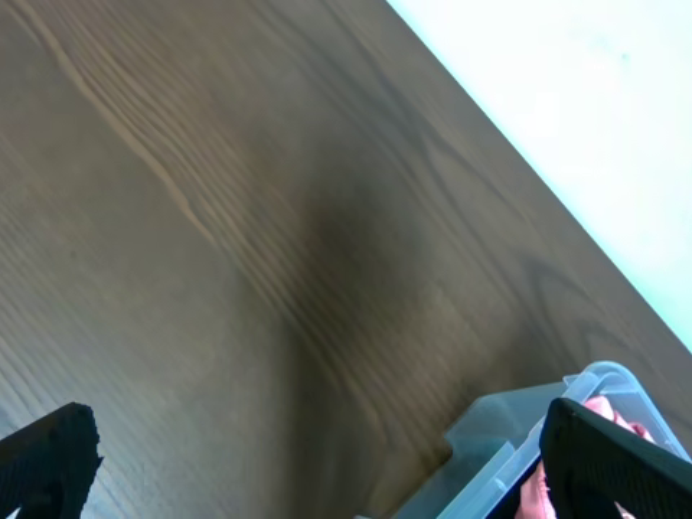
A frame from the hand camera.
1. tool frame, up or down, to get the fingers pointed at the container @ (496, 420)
down
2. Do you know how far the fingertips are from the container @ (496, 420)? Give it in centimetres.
35.6 cm
